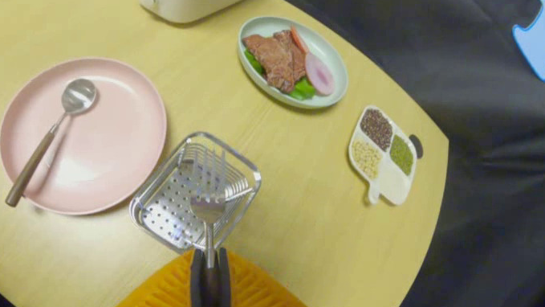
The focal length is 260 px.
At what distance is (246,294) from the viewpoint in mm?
94

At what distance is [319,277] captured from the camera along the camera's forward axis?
31.2cm

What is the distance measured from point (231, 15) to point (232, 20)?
1.8cm

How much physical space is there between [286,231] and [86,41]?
17.28 inches

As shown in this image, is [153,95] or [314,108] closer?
[153,95]

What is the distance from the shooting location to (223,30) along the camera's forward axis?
410mm

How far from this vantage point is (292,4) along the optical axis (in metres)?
0.57

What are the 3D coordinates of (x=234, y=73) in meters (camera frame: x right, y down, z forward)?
(-0.053, -0.139, 0.380)

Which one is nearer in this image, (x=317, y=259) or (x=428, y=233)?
(x=317, y=259)

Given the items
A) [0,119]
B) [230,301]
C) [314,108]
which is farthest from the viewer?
[314,108]

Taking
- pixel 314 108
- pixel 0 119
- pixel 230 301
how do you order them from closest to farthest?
1. pixel 230 301
2. pixel 0 119
3. pixel 314 108

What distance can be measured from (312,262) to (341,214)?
0.284ft

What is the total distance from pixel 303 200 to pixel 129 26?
41.3 cm

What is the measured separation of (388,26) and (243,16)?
0.33 metres

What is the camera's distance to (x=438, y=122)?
580mm

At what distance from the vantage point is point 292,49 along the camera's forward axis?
0.40 m

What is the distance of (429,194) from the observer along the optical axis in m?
0.46

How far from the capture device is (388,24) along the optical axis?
19.30 inches

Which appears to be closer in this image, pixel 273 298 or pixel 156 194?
pixel 273 298

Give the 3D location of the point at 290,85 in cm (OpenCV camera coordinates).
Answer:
(2.8, -10.4, 34.6)

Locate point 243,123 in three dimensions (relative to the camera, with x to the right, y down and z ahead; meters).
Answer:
(-0.038, -0.047, 0.352)

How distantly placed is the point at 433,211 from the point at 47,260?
635 mm

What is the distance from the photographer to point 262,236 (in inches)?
11.95
